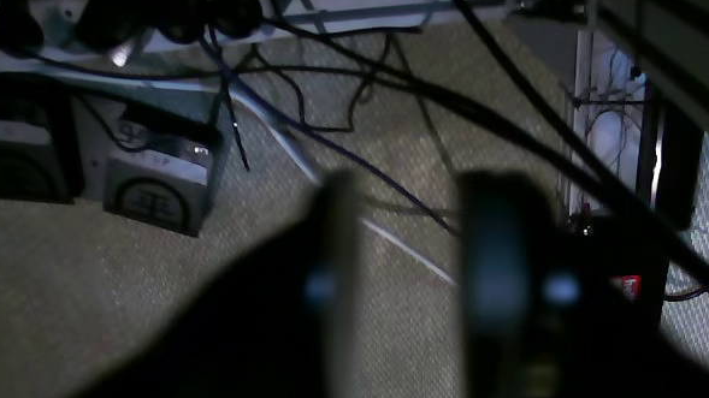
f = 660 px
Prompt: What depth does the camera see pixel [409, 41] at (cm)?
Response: 68.2

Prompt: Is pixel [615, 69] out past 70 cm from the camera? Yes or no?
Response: no

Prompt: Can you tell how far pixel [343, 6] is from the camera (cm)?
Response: 56.7

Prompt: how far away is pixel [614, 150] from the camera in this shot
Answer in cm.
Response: 59.5

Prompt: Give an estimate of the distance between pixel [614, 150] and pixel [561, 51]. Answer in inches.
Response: 4.4

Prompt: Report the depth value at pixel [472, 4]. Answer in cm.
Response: 55.5

